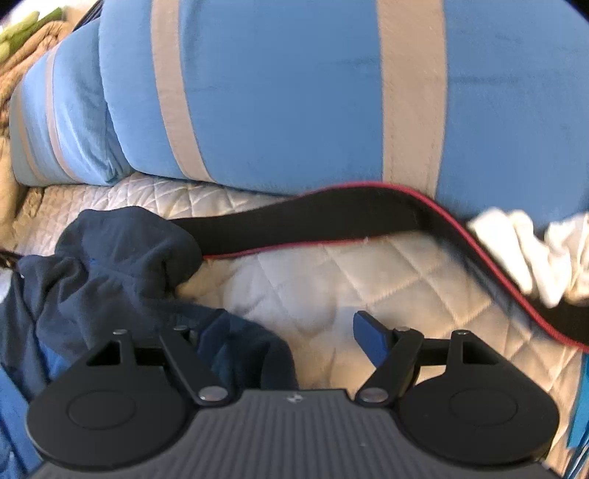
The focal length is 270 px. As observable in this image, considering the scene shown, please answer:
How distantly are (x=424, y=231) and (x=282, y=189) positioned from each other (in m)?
0.140

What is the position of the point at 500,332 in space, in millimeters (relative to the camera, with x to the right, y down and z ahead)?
(144, 58, 142)

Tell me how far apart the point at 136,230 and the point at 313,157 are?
16.9 cm

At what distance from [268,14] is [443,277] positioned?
0.244 metres

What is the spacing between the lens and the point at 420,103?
0.159m

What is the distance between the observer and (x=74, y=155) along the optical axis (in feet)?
1.273

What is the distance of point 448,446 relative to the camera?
0.036 meters

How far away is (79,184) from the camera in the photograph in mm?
484

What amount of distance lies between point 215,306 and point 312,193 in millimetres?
119

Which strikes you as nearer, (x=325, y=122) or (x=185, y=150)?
(x=325, y=122)

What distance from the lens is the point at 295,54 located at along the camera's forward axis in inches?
6.86

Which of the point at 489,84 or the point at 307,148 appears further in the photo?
the point at 307,148

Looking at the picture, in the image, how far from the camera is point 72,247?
233mm

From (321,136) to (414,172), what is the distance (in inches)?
3.20

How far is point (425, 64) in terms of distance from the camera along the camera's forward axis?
14.0cm

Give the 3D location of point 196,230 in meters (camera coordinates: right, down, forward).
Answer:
(-0.090, -0.016, 0.248)

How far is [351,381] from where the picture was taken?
150mm

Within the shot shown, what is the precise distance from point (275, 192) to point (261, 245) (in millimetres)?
72

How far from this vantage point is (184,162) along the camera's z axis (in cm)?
30.2

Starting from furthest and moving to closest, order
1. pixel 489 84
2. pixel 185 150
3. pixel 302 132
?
pixel 185 150 > pixel 302 132 > pixel 489 84

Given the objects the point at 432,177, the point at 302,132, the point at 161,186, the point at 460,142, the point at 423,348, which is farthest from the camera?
the point at 161,186

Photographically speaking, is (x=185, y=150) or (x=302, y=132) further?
(x=185, y=150)

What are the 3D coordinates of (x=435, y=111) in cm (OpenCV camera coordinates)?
(10.2, -9.7, 15.8)
